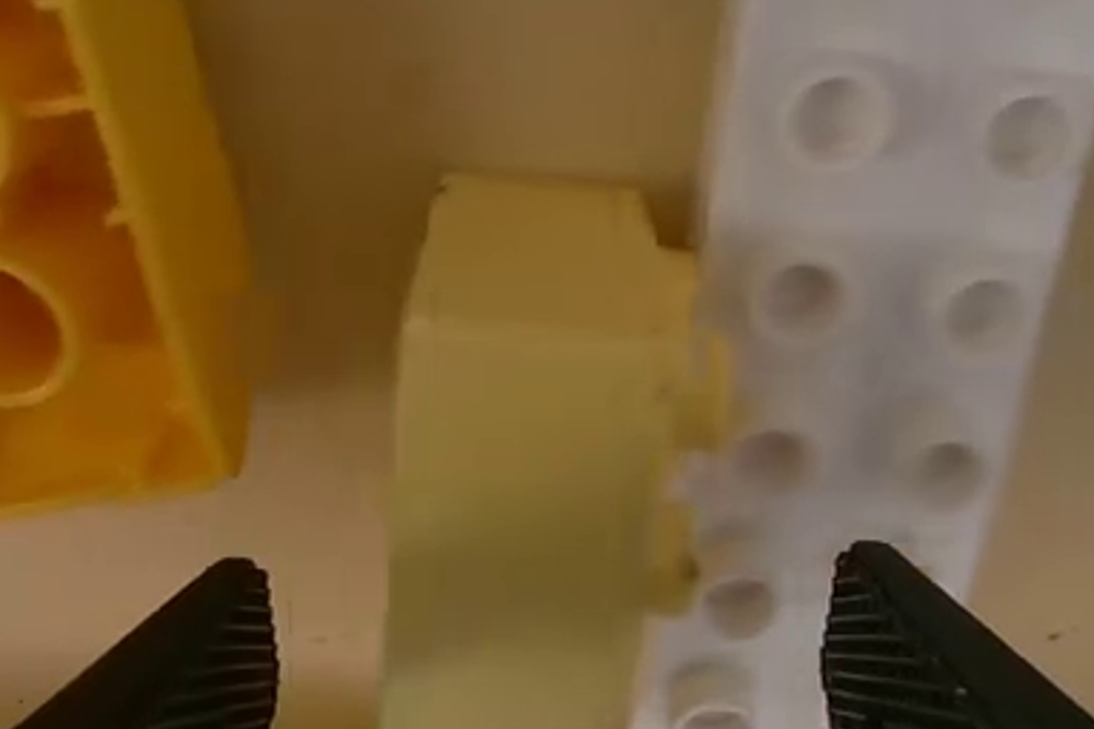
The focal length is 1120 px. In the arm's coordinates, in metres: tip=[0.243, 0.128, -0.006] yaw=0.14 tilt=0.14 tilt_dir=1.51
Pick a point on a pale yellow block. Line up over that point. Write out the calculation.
Pale yellow block: pixel (521, 487)
Going straight down, the gripper lands at: (555, 615)
Gap right in the image ~ -0.003 m
Gap up in the image ~ 0.016 m
Image right, in the arm's axes = (cos(yaw), sin(yaw)) = (cos(0.14), sin(0.14)) = (0.990, 0.140)
Image up, in the arm's axes = (-sin(yaw), cos(yaw)) = (-0.140, 0.990)
Move = gap right * image right + gap up * image up = -0.003 * (0.990, 0.140) + 0.016 * (-0.140, 0.990) = (-0.005, 0.015) m
Goal = tip + move = (0.243, 0.128) + (-0.005, 0.015) = (0.238, 0.143) m
Length of the move = sqrt((-0.005)**2 + 0.015**2) = 0.016 m
Lined up before the move (within 0.02 m)? 0.016 < 0.02, so yes
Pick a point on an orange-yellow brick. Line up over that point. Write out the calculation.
Orange-yellow brick: pixel (155, 130)
Going straight down, the gripper lands at: (555, 615)
Gap right in the image ~ -0.032 m
Gap up in the image ~ 0.040 m
Image right, in the arm's axes = (cos(yaw), sin(yaw)) = (cos(0.14), sin(0.14)) = (0.990, 0.140)
Image up, in the arm's axes = (-sin(yaw), cos(yaw)) = (-0.140, 0.990)
Move = gap right * image right + gap up * image up = -0.032 * (0.990, 0.140) + 0.040 * (-0.140, 0.990) = (-0.037, 0.035) m
Goal = tip + move = (0.243, 0.128) + (-0.037, 0.035) = (0.206, 0.163) m
Length of the move = sqrt((-0.037)**2 + 0.035**2) = 0.051 m
Lined up before the move (within 0.02 m)? 0.051 >= 0.02, so no
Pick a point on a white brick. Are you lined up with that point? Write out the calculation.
White brick: pixel (912, 90)
Going straight down, the gripper lands at: (555, 615)
Gap right in the image ~ 0.033 m
Gap up in the image ~ 0.041 m
Image right, in the arm's axes = (cos(yaw), sin(yaw)) = (cos(0.14), sin(0.14)) = (0.990, 0.140)
Image up, in the arm's axes = (-sin(yaw), cos(yaw)) = (-0.140, 0.990)
Move = gap right * image right + gap up * image up = 0.033 * (0.990, 0.140) + 0.041 * (-0.140, 0.990) = (0.027, 0.045) m
Goal = tip + move = (0.243, 0.128) + (0.027, 0.045) = (0.270, 0.173) m
Length of the move = sqrt(0.027**2 + 0.045**2) = 0.052 m
Lined up (within 0.02 m)? 0.052 >= 0.02, so no
